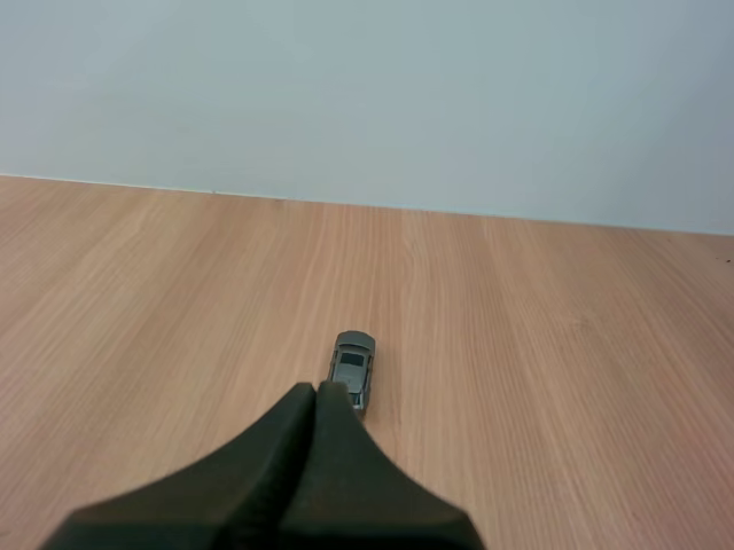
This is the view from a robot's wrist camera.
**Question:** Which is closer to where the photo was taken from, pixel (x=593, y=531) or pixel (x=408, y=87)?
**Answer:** I'd say pixel (x=593, y=531).

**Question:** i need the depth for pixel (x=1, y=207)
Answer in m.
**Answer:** 0.421 meters, roughly.

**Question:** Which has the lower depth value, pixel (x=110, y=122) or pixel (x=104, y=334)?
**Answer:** Going with pixel (x=104, y=334).

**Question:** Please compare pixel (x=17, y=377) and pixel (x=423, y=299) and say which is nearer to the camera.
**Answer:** The closer one is pixel (x=17, y=377).

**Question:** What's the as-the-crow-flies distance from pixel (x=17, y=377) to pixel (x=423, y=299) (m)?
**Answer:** roughly 0.273 meters

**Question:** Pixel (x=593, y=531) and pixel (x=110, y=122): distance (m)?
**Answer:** Just about 0.511 meters.

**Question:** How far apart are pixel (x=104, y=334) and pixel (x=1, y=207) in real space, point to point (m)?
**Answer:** My estimate is 0.236 meters.

